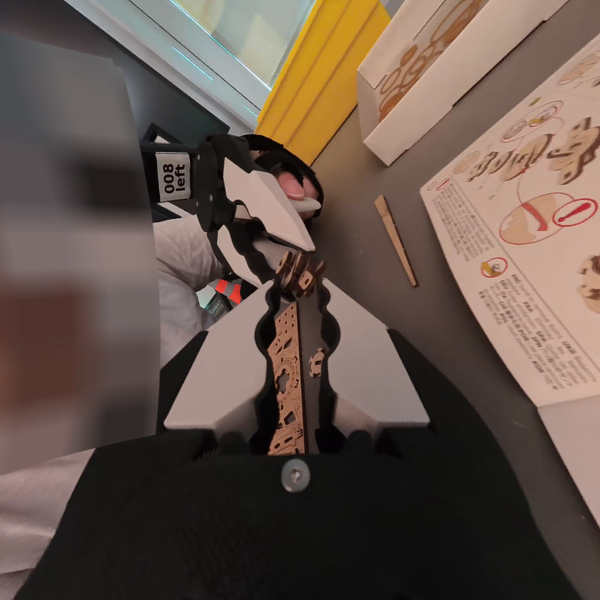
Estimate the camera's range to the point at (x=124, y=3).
~185.9 centimetres.
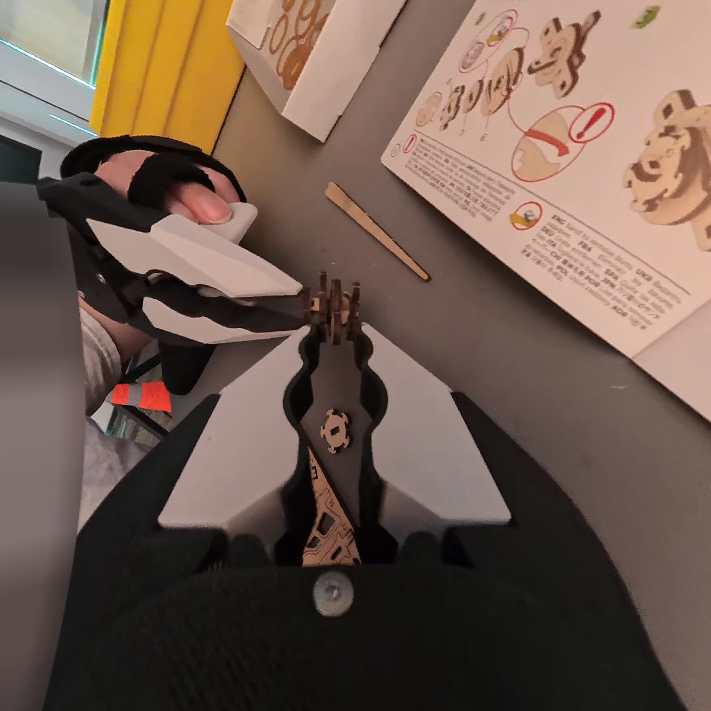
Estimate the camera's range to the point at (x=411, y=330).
~15.8 centimetres.
